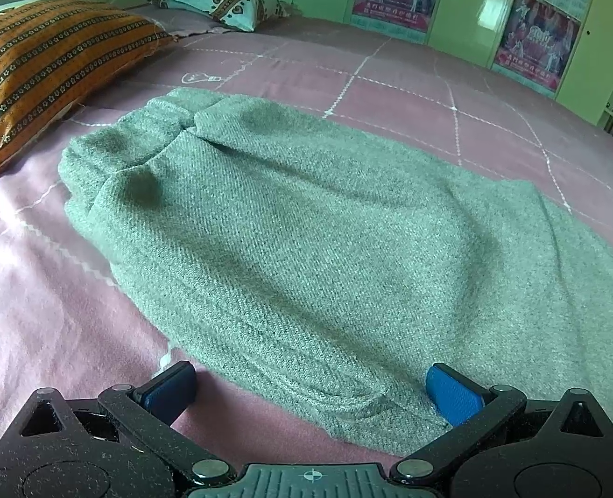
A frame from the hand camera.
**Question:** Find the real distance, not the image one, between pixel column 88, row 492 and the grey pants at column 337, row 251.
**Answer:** Approx. 0.157 m.

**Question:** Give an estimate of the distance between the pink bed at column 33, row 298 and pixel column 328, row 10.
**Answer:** Approx. 1.875 m.

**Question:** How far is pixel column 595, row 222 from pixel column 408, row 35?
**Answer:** Approx. 1.603 m.

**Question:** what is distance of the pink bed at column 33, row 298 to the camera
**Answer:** Approx. 0.138 m.

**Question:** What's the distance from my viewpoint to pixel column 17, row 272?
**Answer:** Approx. 0.146 m.

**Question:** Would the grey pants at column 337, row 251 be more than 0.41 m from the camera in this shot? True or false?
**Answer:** False.

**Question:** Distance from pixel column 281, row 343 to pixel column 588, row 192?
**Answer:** Approx. 0.477 m.

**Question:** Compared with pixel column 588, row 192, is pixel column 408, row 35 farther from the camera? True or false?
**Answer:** True.

